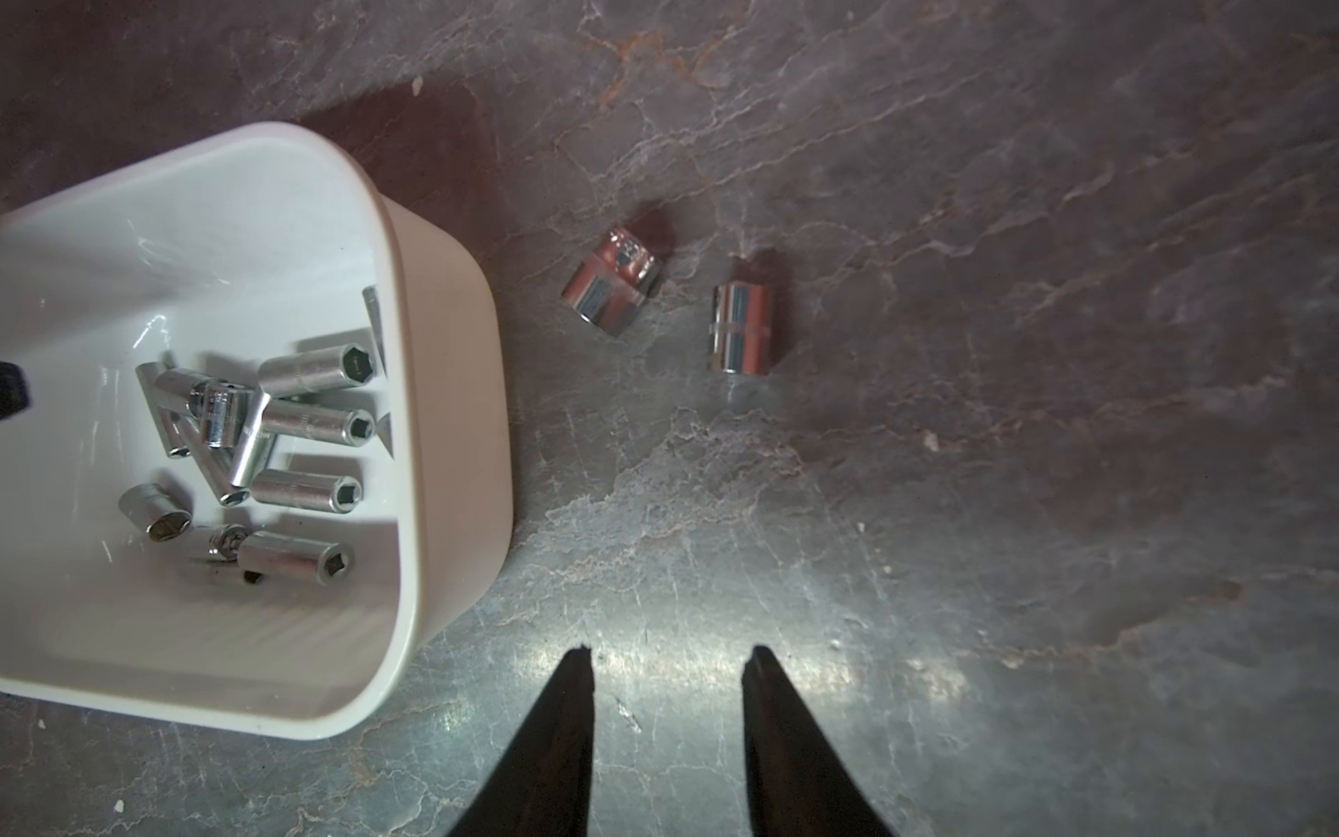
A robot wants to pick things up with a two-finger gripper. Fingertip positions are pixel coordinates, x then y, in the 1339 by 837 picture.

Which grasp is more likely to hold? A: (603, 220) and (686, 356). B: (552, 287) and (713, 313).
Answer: A

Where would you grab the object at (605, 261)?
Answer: [[607, 211], [653, 386]]

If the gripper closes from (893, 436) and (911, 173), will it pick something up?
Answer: No

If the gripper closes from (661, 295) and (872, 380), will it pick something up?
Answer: No

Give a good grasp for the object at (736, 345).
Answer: [[686, 361], [801, 310]]

